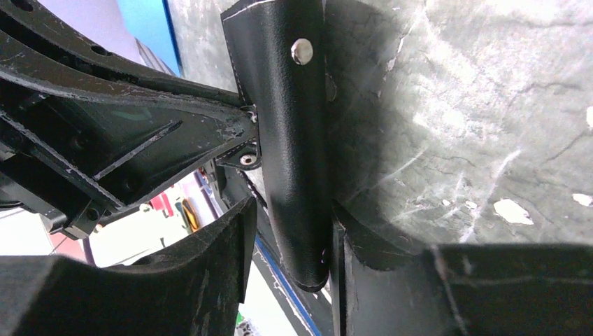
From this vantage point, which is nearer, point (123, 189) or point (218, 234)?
point (218, 234)

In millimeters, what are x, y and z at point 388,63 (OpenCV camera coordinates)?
(26, -31, 92)

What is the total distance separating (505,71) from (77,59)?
16.0 centimetres

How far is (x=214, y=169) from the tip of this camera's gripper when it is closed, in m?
0.188

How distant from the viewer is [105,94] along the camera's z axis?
124mm

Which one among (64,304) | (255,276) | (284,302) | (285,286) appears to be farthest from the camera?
(255,276)

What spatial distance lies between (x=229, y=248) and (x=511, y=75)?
0.282 ft

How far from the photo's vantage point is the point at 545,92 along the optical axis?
2.40 inches

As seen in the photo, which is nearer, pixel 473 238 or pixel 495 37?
pixel 495 37

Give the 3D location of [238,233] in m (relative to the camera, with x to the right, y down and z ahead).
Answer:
(-0.022, 0.023, 0.106)

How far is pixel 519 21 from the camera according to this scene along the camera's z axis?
0.199 ft

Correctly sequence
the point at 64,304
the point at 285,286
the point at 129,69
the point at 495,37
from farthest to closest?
1. the point at 285,286
2. the point at 129,69
3. the point at 495,37
4. the point at 64,304

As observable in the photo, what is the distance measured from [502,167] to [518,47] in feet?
0.091

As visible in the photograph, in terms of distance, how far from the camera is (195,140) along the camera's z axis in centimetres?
14.8

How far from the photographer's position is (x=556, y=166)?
6.4 centimetres

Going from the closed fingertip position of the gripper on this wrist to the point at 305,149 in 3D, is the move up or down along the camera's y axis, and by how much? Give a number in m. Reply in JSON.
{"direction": "up", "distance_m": 0.024}

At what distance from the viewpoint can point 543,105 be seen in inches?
2.44

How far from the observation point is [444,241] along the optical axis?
0.098m

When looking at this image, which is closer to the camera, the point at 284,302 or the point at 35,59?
the point at 35,59

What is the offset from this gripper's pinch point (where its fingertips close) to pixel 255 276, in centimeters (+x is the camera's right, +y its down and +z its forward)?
(-5.0, 11.4, 21.5)

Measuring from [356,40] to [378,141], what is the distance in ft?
0.114

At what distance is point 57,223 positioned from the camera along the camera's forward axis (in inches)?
5.65

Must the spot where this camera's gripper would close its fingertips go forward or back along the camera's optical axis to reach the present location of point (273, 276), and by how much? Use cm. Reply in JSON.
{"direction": "forward", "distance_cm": 13.0}

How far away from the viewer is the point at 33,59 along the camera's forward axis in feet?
0.389

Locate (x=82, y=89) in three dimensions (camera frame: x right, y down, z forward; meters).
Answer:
(-0.088, -0.031, 0.120)

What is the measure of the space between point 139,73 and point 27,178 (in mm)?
67

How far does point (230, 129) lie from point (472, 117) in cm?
10.5
